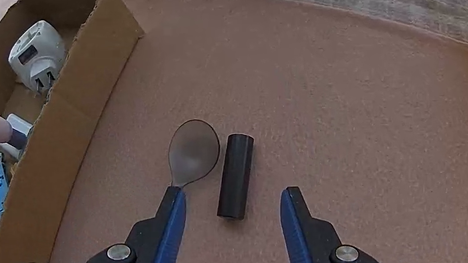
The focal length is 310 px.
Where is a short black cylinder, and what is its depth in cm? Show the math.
Position in the image: (237, 166)
Opposite edges: (230, 218), (241, 134)
Apparent size = sqrt((241 - 230)**2 + (218 - 134)**2) = 85 px
Physical size ~ 5.1 cm
Distance from the camera = focal length * physical size / apparent size = 310 * 5.1 / 85 = 18.6 cm
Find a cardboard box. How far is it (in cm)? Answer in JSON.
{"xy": [100, 32], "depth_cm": 21.4}
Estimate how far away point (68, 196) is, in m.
0.21
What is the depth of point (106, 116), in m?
0.24
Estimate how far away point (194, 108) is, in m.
0.22
